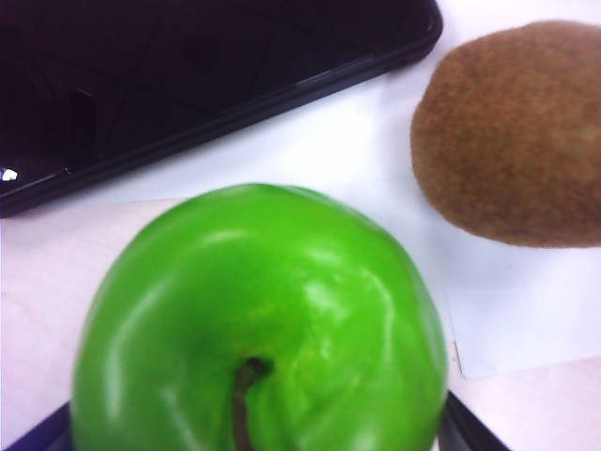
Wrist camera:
<question>If a lamp at the camera lit two equally pale objects, which would get less light, the black phone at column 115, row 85 or the brown fuzzy kiwi?</question>
<answer>the black phone</answer>
<question>To crop away whatever lies beyond the brown fuzzy kiwi, on the side opposite the black phone, which edge of the image would you trim, right or left?</question>
<answer>right</answer>
<question>Which way, right or left in the camera view, would the brown fuzzy kiwi need to slide to close the horizontal gap with the black phone?</question>
<answer>left</answer>
<question>If a lamp at the camera lit two equally pale objects, which would get less light, the black phone or the brown fuzzy kiwi?</question>
<answer>the black phone</answer>
